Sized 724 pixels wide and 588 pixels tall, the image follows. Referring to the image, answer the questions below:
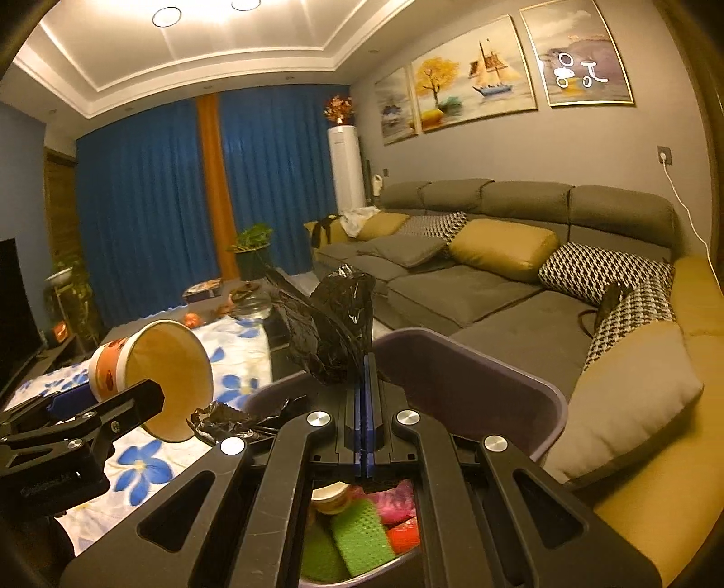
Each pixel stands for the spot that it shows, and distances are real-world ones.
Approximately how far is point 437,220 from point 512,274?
2.465 ft

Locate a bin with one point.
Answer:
(520,385)

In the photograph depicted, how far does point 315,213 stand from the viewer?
3.25m

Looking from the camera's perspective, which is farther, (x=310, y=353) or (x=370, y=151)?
(x=370, y=151)

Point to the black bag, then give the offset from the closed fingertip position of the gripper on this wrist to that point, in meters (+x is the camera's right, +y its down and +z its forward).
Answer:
[335,329], offset (-0.011, -0.024, -0.024)

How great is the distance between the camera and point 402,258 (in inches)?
66.15

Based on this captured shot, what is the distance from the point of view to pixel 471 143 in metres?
1.79

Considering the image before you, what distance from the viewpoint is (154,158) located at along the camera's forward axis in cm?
221.4

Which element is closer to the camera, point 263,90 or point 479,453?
point 479,453

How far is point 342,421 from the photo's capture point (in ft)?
0.27

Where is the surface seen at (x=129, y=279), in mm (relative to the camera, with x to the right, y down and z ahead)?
(-2638, -186, 2388)

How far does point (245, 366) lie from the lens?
0.40 metres

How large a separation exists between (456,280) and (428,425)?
1392 millimetres

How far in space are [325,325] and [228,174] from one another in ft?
10.70

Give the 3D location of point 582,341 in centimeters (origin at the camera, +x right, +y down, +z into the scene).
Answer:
(70.8, 14.6, 67.9)

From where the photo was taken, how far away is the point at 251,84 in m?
2.39

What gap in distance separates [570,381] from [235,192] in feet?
10.70

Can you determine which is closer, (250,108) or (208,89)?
(208,89)

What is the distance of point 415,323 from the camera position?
1337mm
